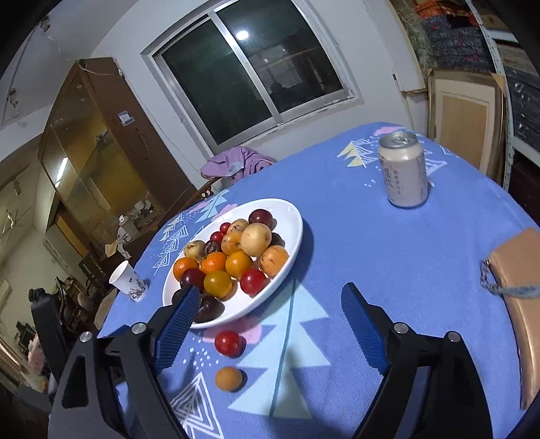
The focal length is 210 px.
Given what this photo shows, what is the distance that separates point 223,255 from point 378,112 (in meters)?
1.35

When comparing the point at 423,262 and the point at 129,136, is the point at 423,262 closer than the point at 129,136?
Yes

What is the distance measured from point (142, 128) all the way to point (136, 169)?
35.6 cm

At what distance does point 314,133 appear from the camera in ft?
4.06

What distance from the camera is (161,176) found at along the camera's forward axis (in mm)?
1243

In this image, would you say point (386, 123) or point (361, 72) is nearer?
point (386, 123)

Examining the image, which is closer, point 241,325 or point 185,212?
point 241,325

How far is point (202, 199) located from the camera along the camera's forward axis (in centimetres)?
125.6

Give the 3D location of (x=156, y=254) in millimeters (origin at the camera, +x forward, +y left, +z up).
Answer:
(559, 348, -73)

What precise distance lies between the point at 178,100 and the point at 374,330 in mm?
1692

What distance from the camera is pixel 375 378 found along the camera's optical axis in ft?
0.40

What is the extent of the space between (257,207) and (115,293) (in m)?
1.83

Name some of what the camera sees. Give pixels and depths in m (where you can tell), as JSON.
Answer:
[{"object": "small orange fruit", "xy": [228, 379], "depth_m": 0.159}, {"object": "drink can", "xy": [403, 172], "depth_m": 0.206}, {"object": "tan pouch", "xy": [516, 266]}, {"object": "red tomato", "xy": [228, 342], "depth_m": 0.195}, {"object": "plate", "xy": [287, 216], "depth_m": 0.318}]

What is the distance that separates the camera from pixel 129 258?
1.30 meters

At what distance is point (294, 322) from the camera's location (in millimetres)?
204

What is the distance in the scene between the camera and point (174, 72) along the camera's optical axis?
44.06 inches

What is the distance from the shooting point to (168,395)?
18.1 centimetres

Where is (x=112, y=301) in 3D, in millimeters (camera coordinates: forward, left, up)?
(1339, 1383, -620)
